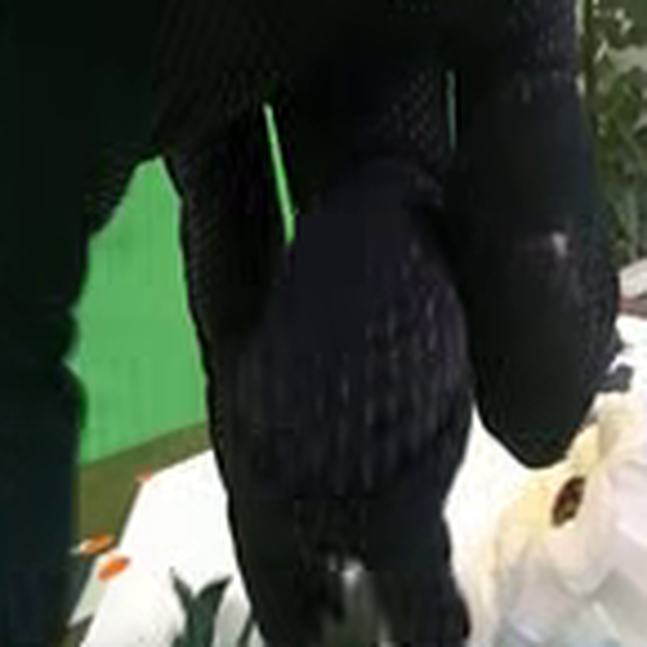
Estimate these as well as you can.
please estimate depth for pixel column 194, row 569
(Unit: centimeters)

about 18.7cm

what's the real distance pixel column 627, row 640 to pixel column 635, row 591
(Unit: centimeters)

about 1.3cm

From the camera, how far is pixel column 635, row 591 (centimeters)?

about 12.0cm

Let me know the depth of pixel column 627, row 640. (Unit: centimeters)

about 11.1cm

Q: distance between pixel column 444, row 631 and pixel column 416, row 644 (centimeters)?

about 0.7cm

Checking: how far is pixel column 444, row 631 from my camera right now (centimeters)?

about 12.4cm

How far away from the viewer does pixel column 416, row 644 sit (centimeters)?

about 12.6cm

